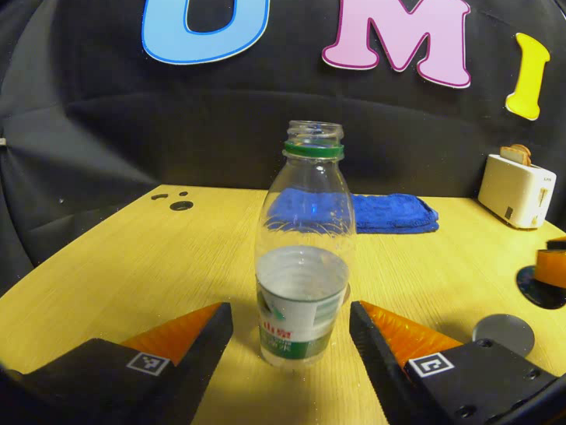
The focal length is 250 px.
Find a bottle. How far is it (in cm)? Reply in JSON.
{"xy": [305, 237], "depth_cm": 13.0}
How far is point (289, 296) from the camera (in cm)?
13.5
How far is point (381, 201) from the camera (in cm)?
51.6
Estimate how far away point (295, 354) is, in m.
0.157
